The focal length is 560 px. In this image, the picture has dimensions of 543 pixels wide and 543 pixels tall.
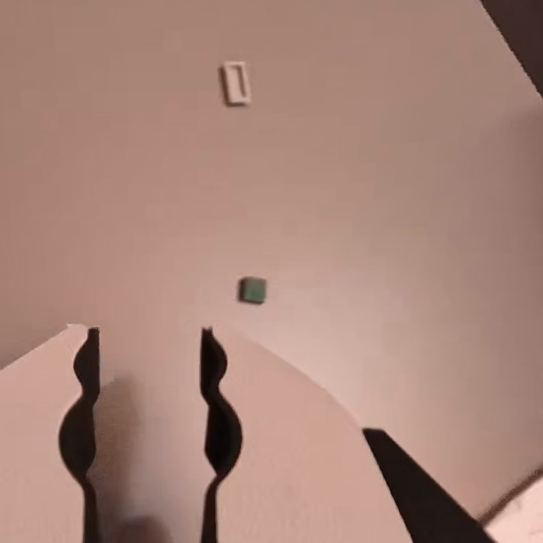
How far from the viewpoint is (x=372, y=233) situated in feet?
0.726

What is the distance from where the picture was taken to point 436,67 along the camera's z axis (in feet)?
0.846

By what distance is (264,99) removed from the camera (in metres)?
0.224

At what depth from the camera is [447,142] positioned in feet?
0.812

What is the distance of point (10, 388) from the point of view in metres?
0.093

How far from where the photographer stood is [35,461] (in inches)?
3.04

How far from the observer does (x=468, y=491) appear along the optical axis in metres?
0.201
